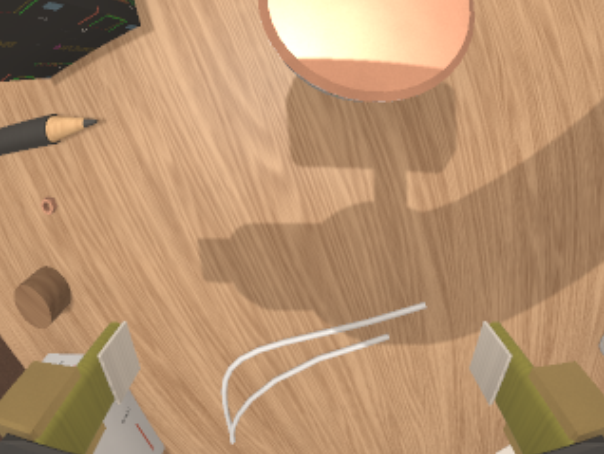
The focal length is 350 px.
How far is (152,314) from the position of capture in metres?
0.204

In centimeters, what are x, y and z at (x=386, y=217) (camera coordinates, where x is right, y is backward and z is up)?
(4.4, -17.7, 0.5)

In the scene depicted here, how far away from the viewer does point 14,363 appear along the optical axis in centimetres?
155.5

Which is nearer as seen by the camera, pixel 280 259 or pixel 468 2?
pixel 468 2

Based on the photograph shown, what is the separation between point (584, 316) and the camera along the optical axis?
0.637ft

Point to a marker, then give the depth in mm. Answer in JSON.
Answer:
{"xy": [18, 137], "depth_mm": 146}

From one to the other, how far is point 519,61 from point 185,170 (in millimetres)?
183

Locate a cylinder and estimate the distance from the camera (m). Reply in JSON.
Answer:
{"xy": [42, 297], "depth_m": 0.173}

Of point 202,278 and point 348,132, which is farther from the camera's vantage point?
point 202,278

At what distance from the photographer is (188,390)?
0.747ft

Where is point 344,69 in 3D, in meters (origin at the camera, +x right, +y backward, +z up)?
(0.016, -0.121, 0.059)

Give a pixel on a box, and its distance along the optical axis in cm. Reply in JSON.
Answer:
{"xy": [35, 21], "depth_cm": 8.5}

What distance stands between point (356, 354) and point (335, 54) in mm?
172

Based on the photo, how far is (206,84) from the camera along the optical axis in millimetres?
156

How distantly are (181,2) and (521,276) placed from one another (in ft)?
0.795

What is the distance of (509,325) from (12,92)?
0.355 m

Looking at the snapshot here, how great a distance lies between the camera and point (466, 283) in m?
0.189

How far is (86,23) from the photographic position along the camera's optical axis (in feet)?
0.366

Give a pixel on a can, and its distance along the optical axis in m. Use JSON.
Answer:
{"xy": [365, 6], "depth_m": 0.111}

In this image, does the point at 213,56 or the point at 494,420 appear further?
the point at 494,420

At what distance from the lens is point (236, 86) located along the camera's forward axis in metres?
0.156
